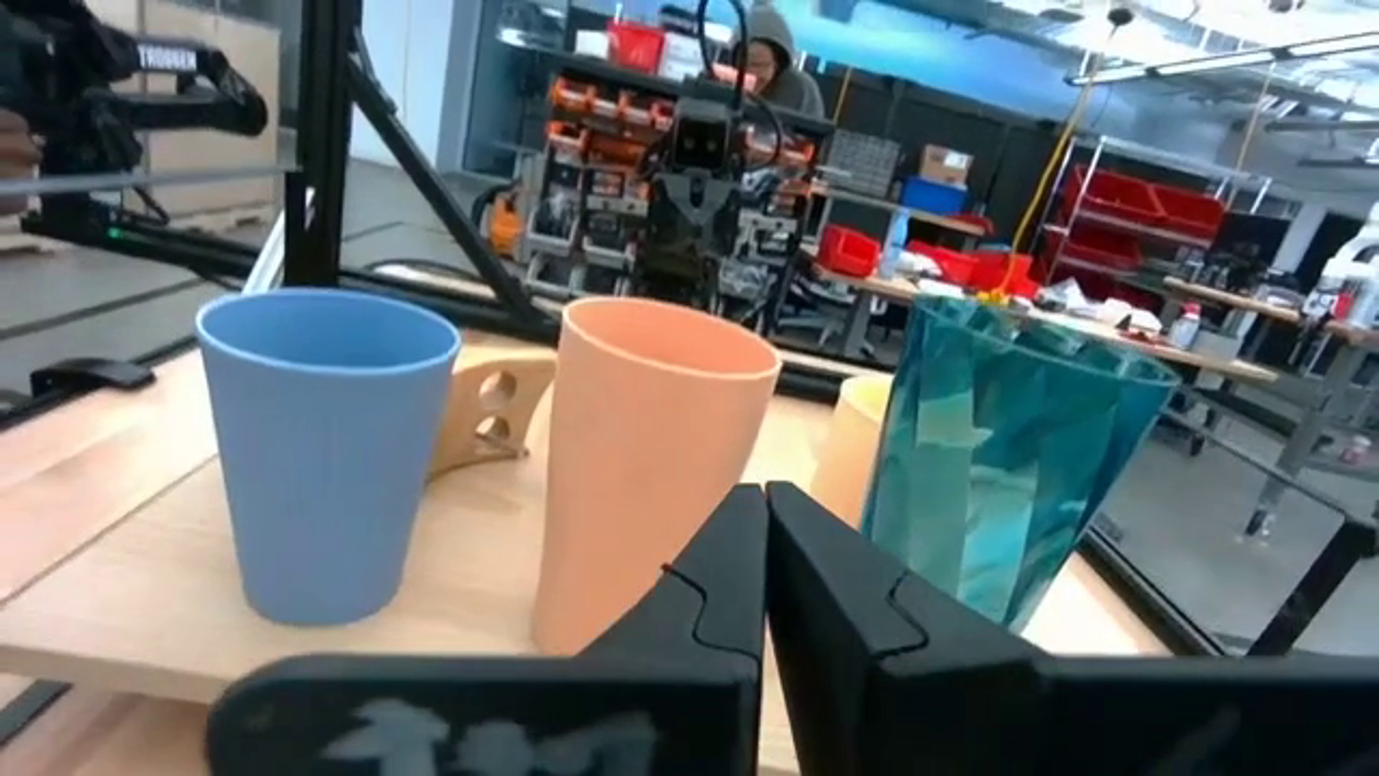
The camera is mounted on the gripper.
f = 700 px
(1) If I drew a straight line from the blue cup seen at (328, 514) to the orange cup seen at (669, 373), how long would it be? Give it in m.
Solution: 0.125 metres
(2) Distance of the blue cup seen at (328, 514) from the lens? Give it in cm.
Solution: 23.0 centimetres
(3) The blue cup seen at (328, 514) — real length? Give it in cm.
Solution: 12.3 centimetres
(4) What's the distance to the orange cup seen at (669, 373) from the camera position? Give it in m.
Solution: 0.205 metres
